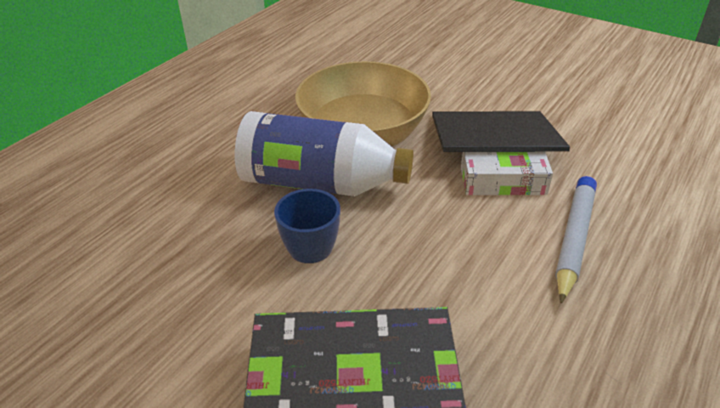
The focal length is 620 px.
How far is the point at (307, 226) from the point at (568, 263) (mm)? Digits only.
207
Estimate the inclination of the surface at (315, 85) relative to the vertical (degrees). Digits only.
21
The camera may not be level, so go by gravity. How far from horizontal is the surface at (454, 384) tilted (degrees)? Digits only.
0
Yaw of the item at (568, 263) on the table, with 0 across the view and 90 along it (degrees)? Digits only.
68
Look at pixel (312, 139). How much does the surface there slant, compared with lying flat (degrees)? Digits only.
30
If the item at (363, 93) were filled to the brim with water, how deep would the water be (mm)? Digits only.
31
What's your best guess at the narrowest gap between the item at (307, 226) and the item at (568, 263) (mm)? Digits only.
168
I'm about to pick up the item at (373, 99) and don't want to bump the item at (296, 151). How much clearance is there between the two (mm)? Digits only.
9
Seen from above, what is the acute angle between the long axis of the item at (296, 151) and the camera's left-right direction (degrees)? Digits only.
13
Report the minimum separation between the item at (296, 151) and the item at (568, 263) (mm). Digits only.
135
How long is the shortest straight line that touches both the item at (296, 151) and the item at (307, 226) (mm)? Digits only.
26
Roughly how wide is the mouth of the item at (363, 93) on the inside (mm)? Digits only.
131
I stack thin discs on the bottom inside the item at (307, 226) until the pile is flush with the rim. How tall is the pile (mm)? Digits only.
35
